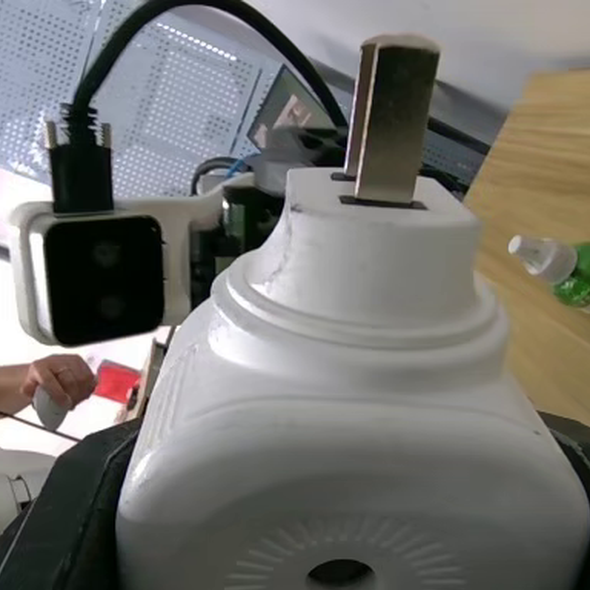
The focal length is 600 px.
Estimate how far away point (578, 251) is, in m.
0.407
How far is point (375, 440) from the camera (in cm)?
6.2
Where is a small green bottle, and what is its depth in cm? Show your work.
Location: (589, 275)
Endpoints: (554, 292), (579, 242)
Size in pixels = √((579 - 554)² + (292 - 242)²) = 56 px
Actual size ≈ 3.7 cm
Distance = focal length × actual size / size in pixels = 600 × 3.7 / 56 = 39.6 cm
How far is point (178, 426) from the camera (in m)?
0.066
